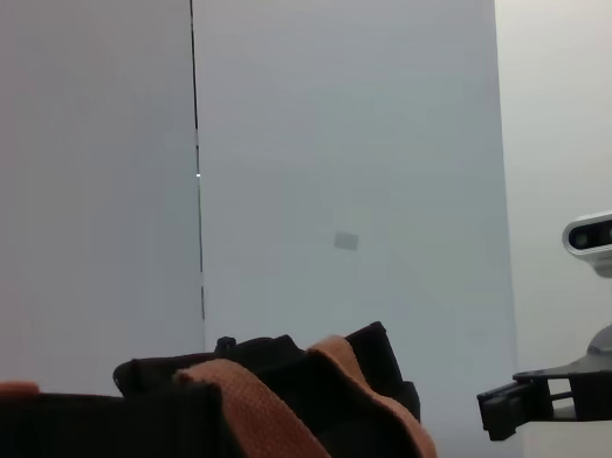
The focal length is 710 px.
| pixel [548, 326] vs pixel [487, 387] closest | Pixel [487, 387] |
| larger camera distance pixel [536, 278] or pixel [103, 110] | Pixel [536, 278] |
| lens-to-pixel [493, 87] distance | 32.2 in |
| 3D distance between pixel [243, 68] and pixel [493, 87] | 11.8 in |
| pixel [243, 68] depth value | 34.9 in |
| sensor-to-pixel [356, 0] distance | 33.6 in |
| distance pixel [487, 387] to pixel [548, 326] | 40.3 in |
| d(pixel [536, 278], pixel [103, 110]) | 51.1 in |
